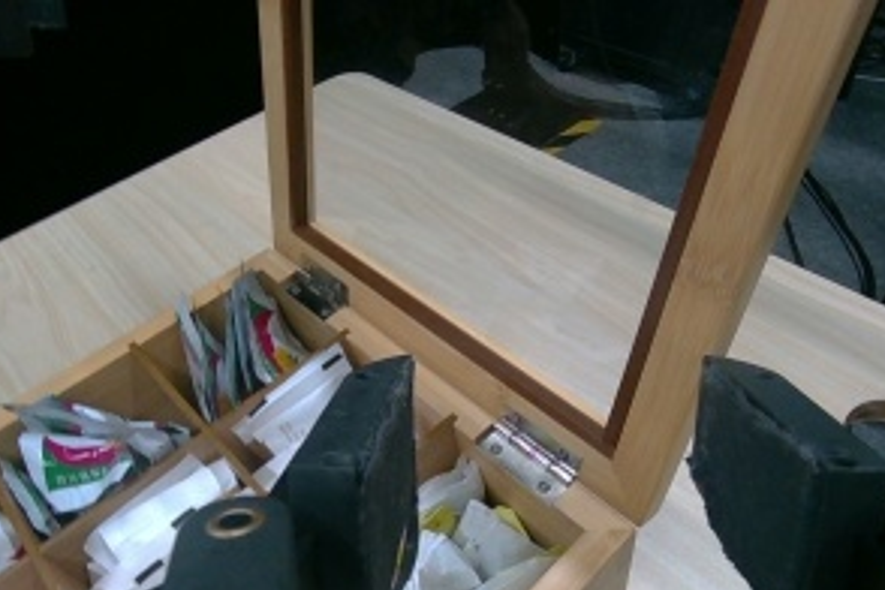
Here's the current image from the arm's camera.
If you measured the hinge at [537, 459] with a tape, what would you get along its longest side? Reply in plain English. I'd guess 3.7 centimetres.
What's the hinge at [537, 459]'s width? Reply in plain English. Around 1.9 centimetres across.
